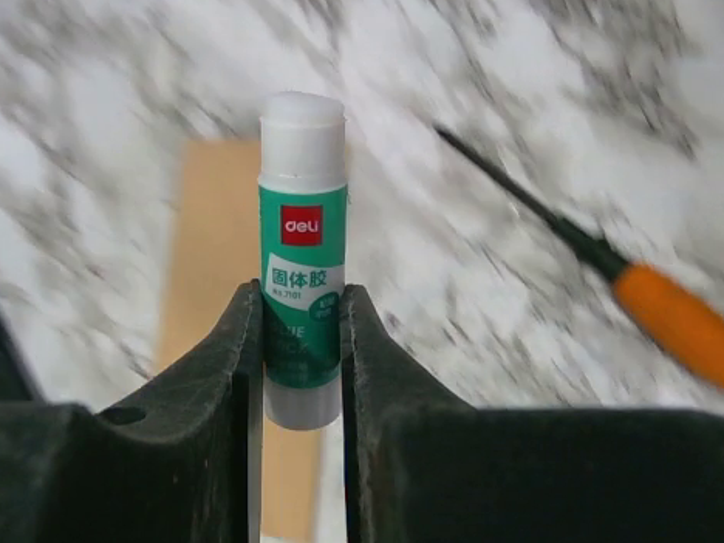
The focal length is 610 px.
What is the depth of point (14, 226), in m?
0.42
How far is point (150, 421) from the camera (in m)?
0.07
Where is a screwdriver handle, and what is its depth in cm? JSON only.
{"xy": [675, 319], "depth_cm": 26.3}
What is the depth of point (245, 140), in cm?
37.4
